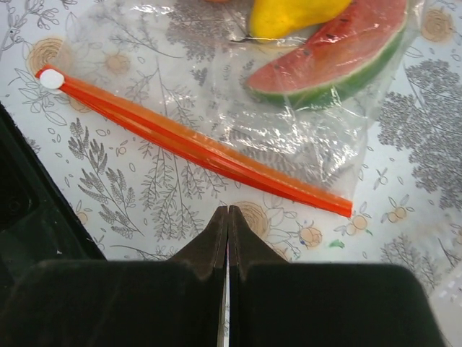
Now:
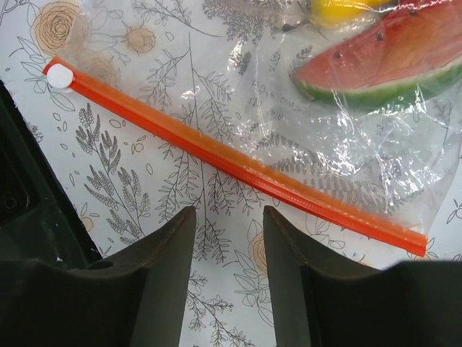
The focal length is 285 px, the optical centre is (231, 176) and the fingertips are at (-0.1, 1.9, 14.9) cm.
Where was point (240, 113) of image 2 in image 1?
[202, 116]
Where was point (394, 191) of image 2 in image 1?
[326, 167]
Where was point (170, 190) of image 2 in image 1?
[150, 183]
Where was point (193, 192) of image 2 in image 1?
[169, 183]
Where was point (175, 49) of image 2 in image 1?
[146, 69]
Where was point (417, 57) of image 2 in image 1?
[331, 67]
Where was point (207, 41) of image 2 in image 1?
[171, 61]
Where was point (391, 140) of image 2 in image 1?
[321, 128]
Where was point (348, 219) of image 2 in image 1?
[295, 191]
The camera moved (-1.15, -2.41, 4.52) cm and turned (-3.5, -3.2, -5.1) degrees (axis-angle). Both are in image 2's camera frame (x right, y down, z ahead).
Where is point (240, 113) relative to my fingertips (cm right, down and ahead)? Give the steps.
Same point in image 1: (202, 116)
Lens distortion: small
Corrected for the turn = (202, 116) rotated by (3.5, 3.2, 5.1) degrees = (224, 96)
Shift in y = 96 - 113 = -17 px
Pixels from centre = 96 - 176 = -80 px
Depth = (focal length · move down - pixels from centre · move ahead) / shift = (285 · (-2.41) - (-80) · 4.52) / (-17) = (-686.85 - (-361.6)) / (-17) = -325.25 / (-17) = 19.1 cm
Right of the camera = (x - centre x) · depth / focal length = (240 - 231) · 19.1 / 285 = 0.6 cm
Down from the camera = (y - centre y) · depth / focal length = (113 - 176) · 19.1 / 285 = -4.2 cm
Offset = (right, down, depth) - fingertips = (0.6, -4.2, 19.1) - (-0.1, 1.9, 14.9) = (0.7, -6.1, 4.2) cm
Between the fingers? no
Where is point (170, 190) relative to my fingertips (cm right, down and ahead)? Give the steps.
Same point in image 1: (150, 183)
Lens distortion: small
Corrected for the turn = (150, 183) rotated by (3.5, 3.2, 5.1) degrees = (167, 159)
Shift in y = 159 - 190 = -31 px
Pixels from centre = 159 - 176 = -17 px
Depth = (focal length · move down - pixels from centre · move ahead) / shift = (285 · (-2.41) - (-17) · 4.52) / (-31) = (-686.85 - (-76.84)) / (-31) = -610.01 / (-31) = 19.7 cm
Right of the camera = (x - centre x) · depth / focal length = (170 - 231) · 19.7 / 285 = -4.2 cm
Down from the camera = (y - centre y) · depth / focal length = (190 - 176) · 19.7 / 285 = 1.0 cm
Offset = (right, down, depth) - fingertips = (-4.2, 1.0, 19.7) - (-0.1, 1.9, 14.9) = (-4.1, -0.9, 4.8) cm
Between the fingers? no
